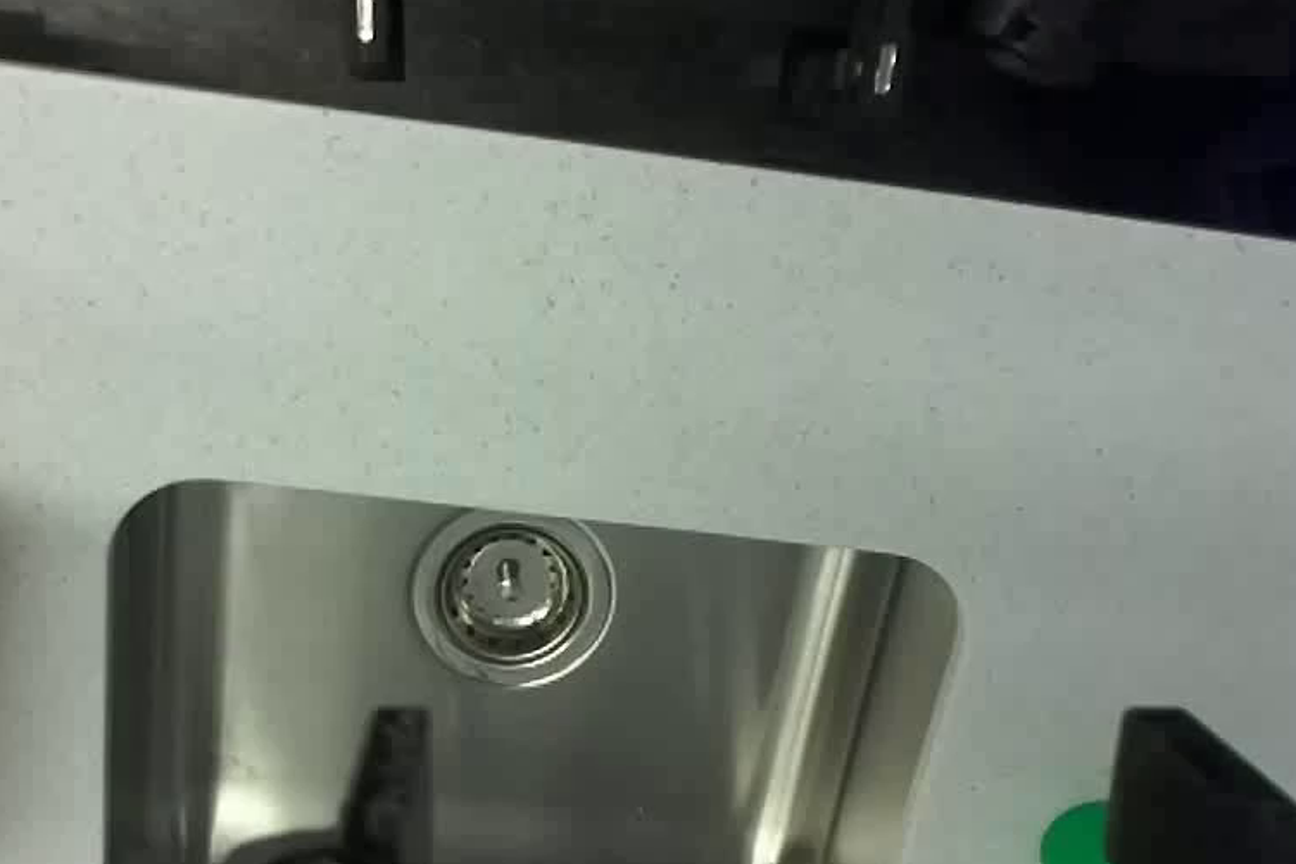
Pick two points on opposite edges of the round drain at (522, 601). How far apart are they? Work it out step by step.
Physical span ≈ 11.6 cm
Edge pixels: (414, 592), (611, 609)
Span in the image = √((611 − 414)² + (609 − 592)²) = 198 px
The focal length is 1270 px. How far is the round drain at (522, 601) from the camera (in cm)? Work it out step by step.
Depth = focal length × physical span / span in the image = 1270 × 11.6 / 198 = 74.4 cm
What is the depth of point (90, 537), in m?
0.540
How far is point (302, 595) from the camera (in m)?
0.723
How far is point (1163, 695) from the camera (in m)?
0.592
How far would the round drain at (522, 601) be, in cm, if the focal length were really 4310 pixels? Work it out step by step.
Depth = focal length × physical span / span in the image = 4310 × 11.6 / 198 = 252.5 cm
